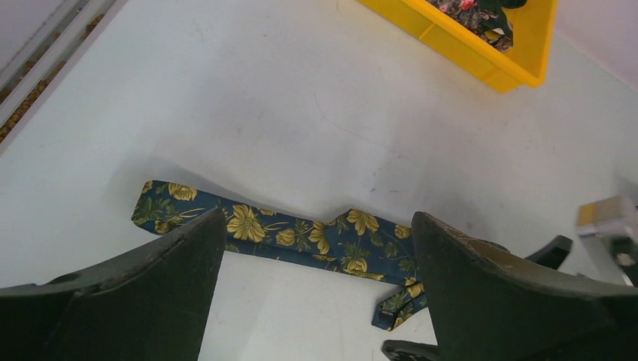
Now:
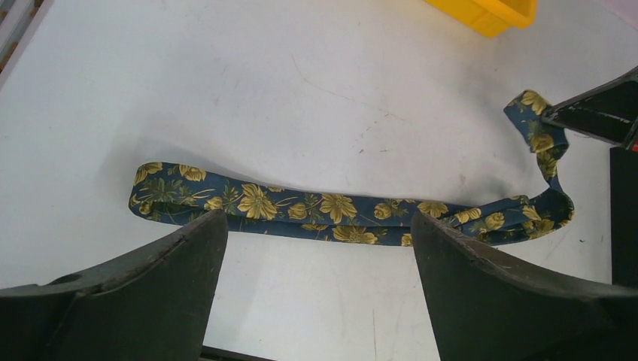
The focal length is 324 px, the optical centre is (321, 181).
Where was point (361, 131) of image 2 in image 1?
[374, 171]
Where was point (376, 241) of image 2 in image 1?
[382, 278]
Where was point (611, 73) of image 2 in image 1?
[615, 136]
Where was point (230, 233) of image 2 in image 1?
[239, 258]
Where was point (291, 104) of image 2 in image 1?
[310, 139]
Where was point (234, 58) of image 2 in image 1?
[260, 91]
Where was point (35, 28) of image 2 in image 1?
[85, 49]
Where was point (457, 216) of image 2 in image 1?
hidden
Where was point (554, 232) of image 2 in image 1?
hidden
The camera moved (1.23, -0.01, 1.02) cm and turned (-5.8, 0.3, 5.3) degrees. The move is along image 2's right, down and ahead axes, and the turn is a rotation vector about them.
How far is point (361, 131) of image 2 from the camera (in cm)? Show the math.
In image 1: (374, 171)
Lens distortion: small
Without the rotation = (374, 171) rotated by (5.8, -0.3, -5.3) degrees = (370, 133)
Parallax in x = 370 - 361 = 9 px, too small to triangulate
Depth by eye ≈ 39.7 cm
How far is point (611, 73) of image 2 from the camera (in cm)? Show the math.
In image 1: (615, 136)
Lens distortion: small
Without the rotation = (615, 136) rotated by (5.8, -0.3, -5.3) degrees = (612, 75)
Parallax in y = 75 - 73 = 2 px, too small to triangulate
Depth by eye ≈ 57.9 cm
